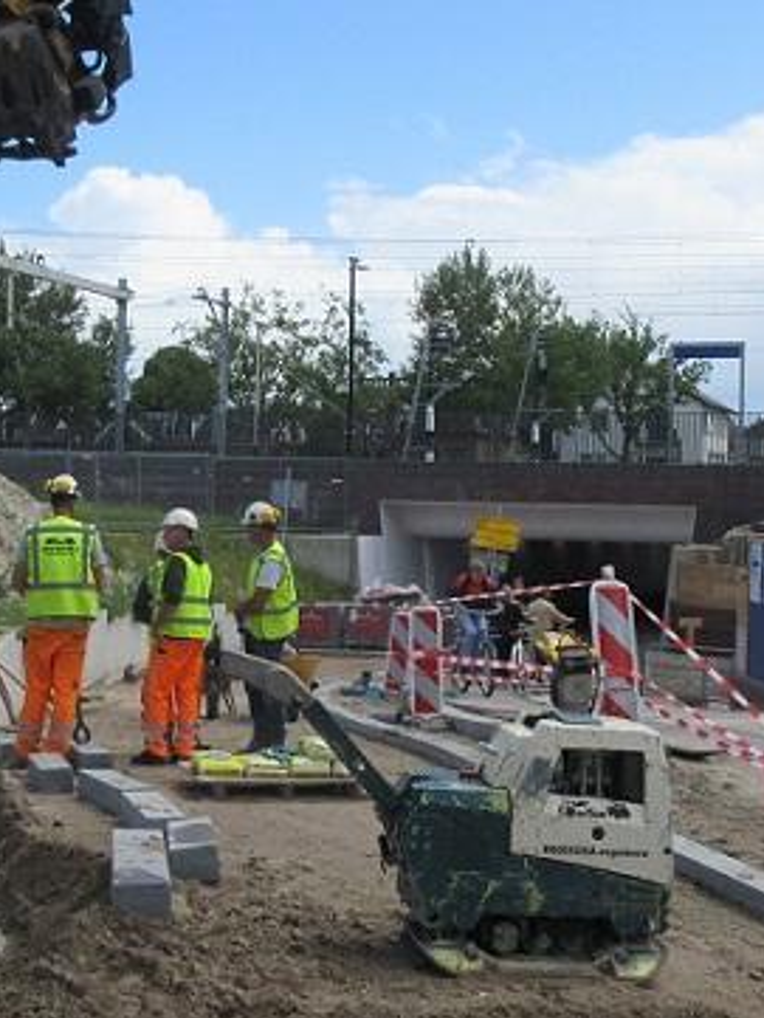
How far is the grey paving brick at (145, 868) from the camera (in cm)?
742.2
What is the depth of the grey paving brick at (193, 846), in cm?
821.9
